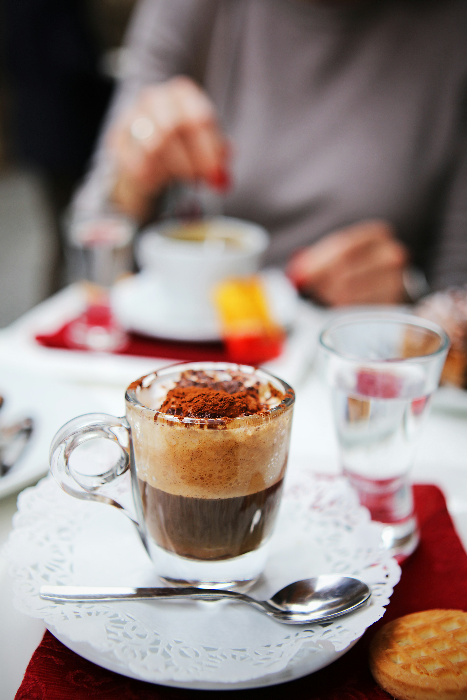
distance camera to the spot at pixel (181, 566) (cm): 36
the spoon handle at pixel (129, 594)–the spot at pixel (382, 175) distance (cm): 61
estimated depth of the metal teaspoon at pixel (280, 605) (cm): 34
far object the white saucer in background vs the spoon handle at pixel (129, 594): white saucer in background
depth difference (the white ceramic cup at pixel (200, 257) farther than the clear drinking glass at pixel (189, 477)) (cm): 26
